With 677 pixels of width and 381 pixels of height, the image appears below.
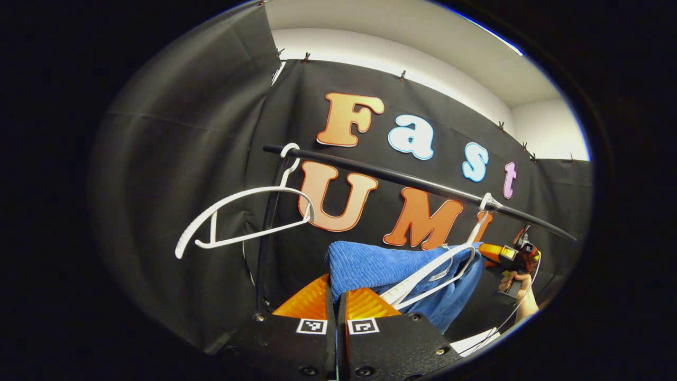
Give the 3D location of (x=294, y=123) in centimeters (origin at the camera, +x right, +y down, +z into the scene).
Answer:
(-20.3, -36.9, 69.9)

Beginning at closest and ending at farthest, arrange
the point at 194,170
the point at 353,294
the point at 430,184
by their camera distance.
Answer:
the point at 353,294 → the point at 430,184 → the point at 194,170

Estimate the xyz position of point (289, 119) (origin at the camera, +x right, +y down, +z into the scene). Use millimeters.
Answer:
(-231, -395, 699)

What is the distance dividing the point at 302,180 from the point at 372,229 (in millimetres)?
379

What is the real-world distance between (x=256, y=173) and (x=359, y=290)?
0.74 m

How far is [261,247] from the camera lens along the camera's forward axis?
11.73 inches

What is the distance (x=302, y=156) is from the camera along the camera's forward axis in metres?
0.28

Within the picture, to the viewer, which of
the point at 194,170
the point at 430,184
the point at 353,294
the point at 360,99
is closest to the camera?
the point at 353,294

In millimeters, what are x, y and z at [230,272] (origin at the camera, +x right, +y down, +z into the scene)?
(-556, 459, 656)

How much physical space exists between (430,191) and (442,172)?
605 mm

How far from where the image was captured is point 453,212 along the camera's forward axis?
661mm

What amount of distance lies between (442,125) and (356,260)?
87.6 cm

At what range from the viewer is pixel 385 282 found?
0.12m

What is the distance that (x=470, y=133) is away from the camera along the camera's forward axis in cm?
65.3

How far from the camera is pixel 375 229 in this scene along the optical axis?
2.256 ft

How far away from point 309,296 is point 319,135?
69.9 cm

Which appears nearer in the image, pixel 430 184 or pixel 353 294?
pixel 353 294

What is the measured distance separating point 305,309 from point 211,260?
0.77 metres

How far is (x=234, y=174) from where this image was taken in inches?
24.89

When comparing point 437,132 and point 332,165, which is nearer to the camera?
point 332,165

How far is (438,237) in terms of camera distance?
2.215 feet

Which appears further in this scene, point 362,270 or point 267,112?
point 267,112

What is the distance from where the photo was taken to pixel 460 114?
649 mm
